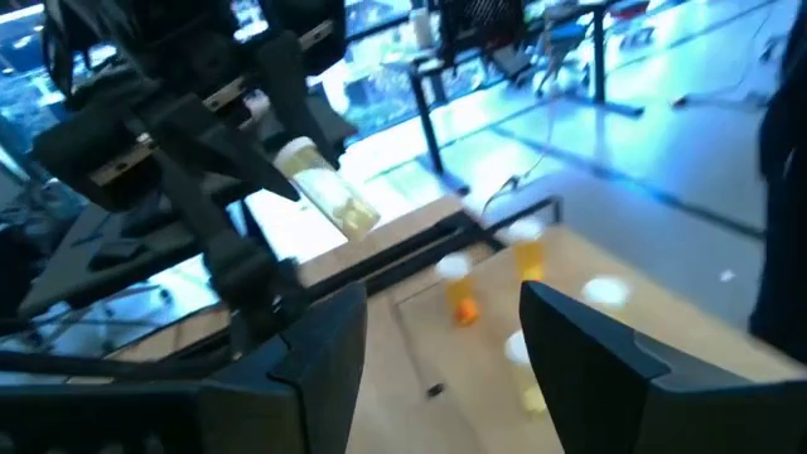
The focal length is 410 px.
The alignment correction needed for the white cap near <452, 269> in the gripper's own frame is 0.9 in to the right and 3.7 in down.
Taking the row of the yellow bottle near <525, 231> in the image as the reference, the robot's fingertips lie below it.
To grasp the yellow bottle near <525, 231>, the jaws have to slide right.
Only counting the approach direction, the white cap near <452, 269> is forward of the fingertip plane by 8.1 in.
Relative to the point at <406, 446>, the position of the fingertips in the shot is higher.
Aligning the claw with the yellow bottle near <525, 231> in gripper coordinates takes 3.4 in to the right and 2.7 in down.
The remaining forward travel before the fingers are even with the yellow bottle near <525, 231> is 9.0 in.
